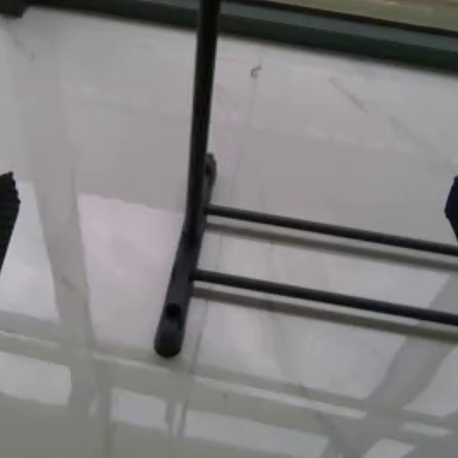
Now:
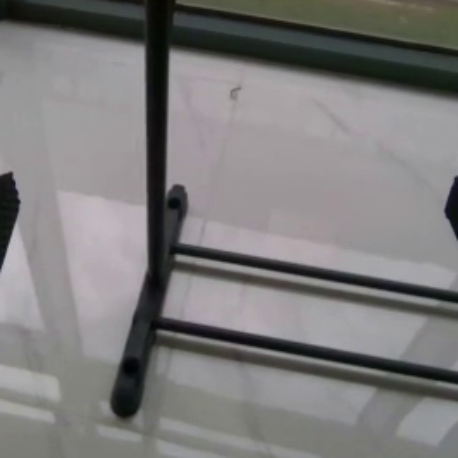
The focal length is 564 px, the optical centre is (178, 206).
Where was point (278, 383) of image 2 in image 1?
[308, 328]
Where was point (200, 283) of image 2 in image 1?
[231, 241]
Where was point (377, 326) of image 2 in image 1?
[398, 279]
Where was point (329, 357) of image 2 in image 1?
[355, 305]
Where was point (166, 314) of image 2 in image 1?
[201, 267]
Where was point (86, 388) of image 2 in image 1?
[132, 332]
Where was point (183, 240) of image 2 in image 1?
[214, 202]
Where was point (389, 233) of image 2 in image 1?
[406, 198]
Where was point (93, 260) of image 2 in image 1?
[131, 221]
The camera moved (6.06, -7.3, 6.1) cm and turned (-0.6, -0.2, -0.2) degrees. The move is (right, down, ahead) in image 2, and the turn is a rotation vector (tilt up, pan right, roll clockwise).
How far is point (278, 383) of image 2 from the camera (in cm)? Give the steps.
In image 1: (308, 328)
Lens distortion: small
Corrected for the turn = (308, 328) rotated by (0.6, 0.2, 0.2) degrees = (309, 322)
Parallax in y = 322 - 383 = -61 px
Pixels from centre = 322 - 206 = 116 px
Depth = (focal length · move down - pixels from centre · move ahead) / parallax = (564 · (-7.3) - 116 · 6.1) / (-61) = (-4117.2 - 707.6) / (-61) = -4824.8 / (-61) = 79.1 cm
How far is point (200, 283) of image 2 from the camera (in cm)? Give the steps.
In image 1: (231, 241)
Lens distortion: small
Corrected for the turn = (231, 241) rotated by (0.6, 0.2, 0.2) degrees = (233, 235)
Parallax in y = 235 - 283 = -48 px
Pixels from centre = 235 - 206 = 29 px
Depth = (focal length · move down - pixels from centre · move ahead) / parallax = (564 · (-7.3) - 29 · 6.1) / (-48) = (-4117.2 - 176.9) / (-48) = -4294.1 / (-48) = 89.5 cm
